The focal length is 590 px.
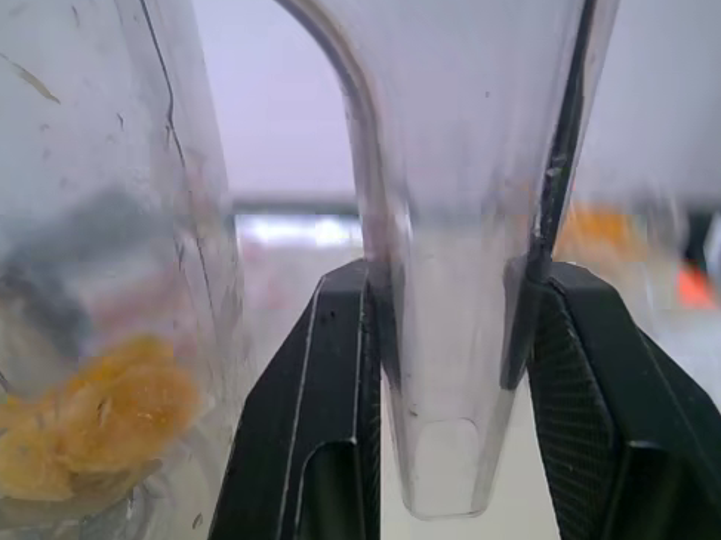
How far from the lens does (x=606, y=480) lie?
6.2 cm

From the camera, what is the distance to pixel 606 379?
0.06m

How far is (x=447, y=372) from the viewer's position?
8.6 cm

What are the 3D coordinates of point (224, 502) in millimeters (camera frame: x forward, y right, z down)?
(58, -13, 23)

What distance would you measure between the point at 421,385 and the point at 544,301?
23 mm

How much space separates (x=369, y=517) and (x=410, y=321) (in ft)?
0.08

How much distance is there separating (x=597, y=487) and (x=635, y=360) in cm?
1.5

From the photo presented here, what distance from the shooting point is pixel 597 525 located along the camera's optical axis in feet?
0.21

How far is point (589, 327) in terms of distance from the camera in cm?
7.0

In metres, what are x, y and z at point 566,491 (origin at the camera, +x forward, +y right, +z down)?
(0.074, 0.026, 0.028)

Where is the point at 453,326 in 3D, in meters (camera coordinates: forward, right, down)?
(0.080, 0.013, 0.008)

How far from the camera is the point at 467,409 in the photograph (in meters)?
0.09

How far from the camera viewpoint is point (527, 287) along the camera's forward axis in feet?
0.25

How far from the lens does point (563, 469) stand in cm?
7.3

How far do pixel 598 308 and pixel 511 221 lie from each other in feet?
0.05

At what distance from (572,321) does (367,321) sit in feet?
0.08

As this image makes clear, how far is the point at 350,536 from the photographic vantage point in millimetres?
66
